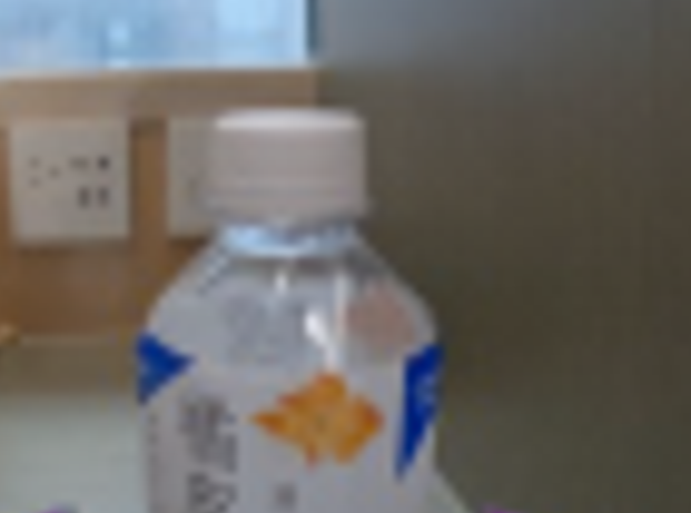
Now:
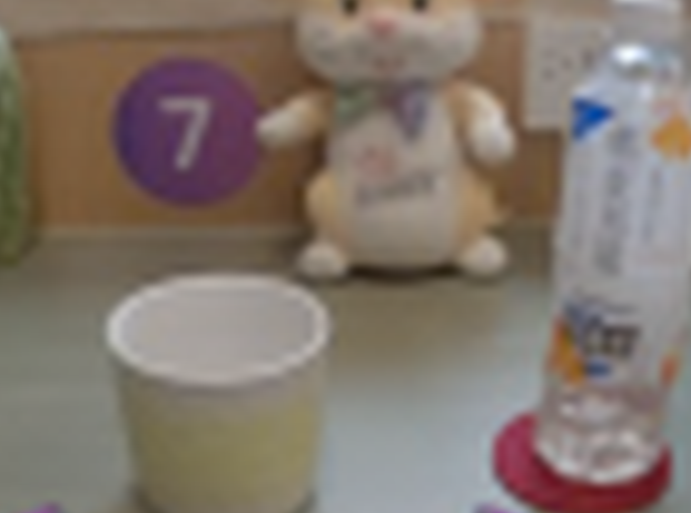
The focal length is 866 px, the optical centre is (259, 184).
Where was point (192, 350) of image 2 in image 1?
out of view
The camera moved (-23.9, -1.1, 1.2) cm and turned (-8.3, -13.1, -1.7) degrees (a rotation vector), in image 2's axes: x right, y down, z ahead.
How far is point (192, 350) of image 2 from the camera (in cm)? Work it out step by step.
Match in image 1: out of view, so can't triangulate
Depth by eye ≈ 39.5 cm
